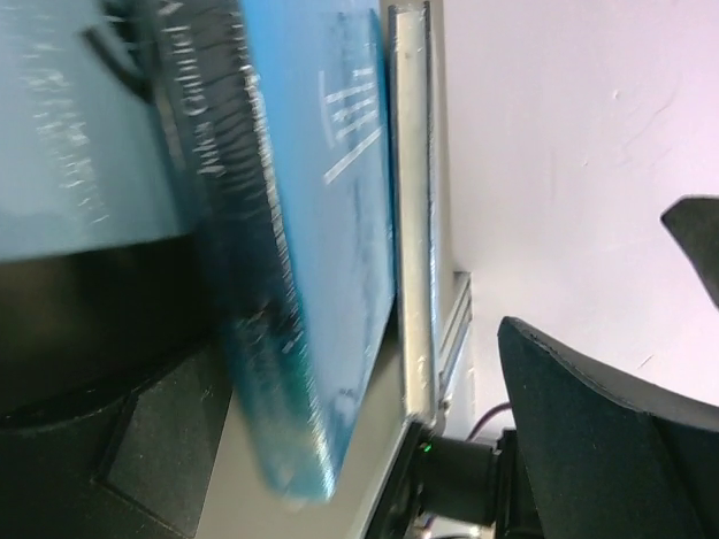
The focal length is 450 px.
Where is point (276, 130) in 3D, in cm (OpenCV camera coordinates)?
(-1.8, -3.0, 9.6)

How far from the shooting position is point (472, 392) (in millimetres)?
686

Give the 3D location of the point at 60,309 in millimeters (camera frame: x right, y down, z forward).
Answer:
(-66, 9, 99)

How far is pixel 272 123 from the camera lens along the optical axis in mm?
94

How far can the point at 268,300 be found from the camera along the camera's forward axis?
105 millimetres

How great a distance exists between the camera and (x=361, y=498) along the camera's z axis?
0.918 ft

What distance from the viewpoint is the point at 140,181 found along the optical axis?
0.289 feet

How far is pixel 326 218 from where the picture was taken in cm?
12.8

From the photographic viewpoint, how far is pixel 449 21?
509 mm

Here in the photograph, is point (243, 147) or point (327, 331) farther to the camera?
point (327, 331)

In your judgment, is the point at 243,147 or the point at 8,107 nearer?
the point at 8,107

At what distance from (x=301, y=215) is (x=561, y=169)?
1.647 feet

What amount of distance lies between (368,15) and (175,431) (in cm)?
16.5

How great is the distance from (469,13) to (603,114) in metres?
0.187

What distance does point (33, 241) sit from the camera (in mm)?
68

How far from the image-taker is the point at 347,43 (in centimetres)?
15.0

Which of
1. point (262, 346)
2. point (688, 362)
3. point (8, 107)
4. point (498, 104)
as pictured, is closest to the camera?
point (8, 107)

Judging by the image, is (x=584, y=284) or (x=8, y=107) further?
(x=584, y=284)

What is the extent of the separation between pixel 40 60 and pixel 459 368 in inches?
21.98

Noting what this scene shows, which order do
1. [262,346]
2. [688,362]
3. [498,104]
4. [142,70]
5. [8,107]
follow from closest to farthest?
[8,107] → [142,70] → [262,346] → [498,104] → [688,362]

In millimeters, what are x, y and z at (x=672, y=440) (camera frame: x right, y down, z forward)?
(44, 24, 62)

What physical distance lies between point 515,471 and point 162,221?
322 millimetres

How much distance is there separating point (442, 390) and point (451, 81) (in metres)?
0.358
